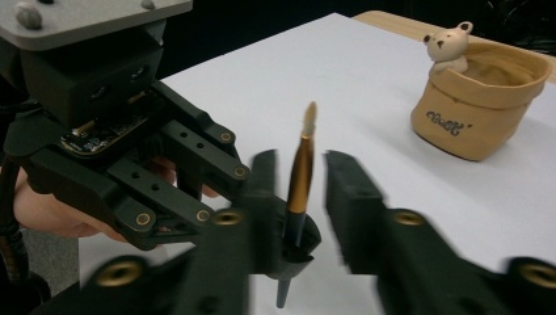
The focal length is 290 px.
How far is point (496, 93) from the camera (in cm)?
20.4
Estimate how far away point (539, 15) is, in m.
1.416
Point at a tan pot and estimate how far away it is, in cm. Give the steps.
Location: (468, 113)
Edge pixels: (453, 154), (502, 45)
Span in pixels = √((502 − 453)² + (154 − 45)²) = 120 px
Physical span ≈ 9.9 cm
Distance = focal length × physical span / span in pixels = 290 × 9.9 / 120 = 23.9 cm
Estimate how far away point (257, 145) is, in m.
0.312
